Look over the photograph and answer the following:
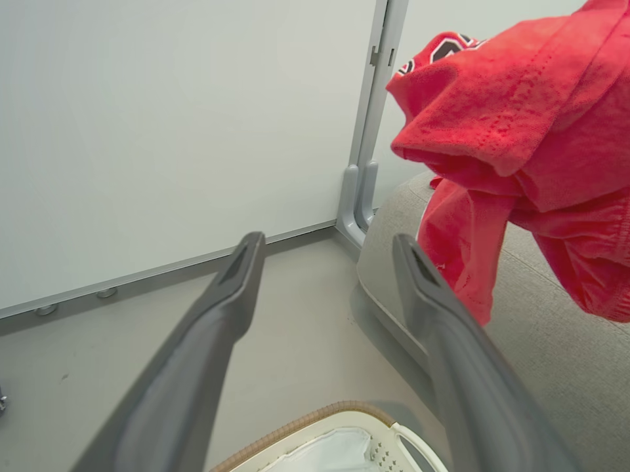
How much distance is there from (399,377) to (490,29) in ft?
2.87

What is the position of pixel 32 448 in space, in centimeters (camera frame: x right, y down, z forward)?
(-41.0, 30.9, 44.7)

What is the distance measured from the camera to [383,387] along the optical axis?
1.938 ft

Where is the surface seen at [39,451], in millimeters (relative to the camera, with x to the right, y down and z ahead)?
(-398, 312, 446)

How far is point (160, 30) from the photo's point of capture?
436mm

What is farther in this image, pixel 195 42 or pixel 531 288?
pixel 195 42

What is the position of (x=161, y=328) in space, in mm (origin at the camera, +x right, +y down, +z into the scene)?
(-301, 182, 631)

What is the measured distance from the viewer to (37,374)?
1.737 ft

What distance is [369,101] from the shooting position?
721 mm

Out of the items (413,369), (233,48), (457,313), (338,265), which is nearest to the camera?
(457,313)

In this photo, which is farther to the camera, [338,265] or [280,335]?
[338,265]

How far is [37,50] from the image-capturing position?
37.6 centimetres

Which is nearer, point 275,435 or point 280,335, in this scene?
point 275,435

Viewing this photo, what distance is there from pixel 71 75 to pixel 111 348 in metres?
0.46

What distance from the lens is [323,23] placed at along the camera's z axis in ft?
1.83

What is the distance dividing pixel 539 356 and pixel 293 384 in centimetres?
38.6

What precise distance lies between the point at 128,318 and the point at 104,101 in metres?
0.41

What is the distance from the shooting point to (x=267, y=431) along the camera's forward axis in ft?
1.66

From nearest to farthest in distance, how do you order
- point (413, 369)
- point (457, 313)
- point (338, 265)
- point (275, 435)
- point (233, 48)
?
point (457, 313)
point (275, 435)
point (233, 48)
point (413, 369)
point (338, 265)

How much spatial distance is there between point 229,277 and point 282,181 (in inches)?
24.92

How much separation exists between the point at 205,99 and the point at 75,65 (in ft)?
0.59

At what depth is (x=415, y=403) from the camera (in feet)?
1.88

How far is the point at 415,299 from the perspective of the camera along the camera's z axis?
0.09 metres
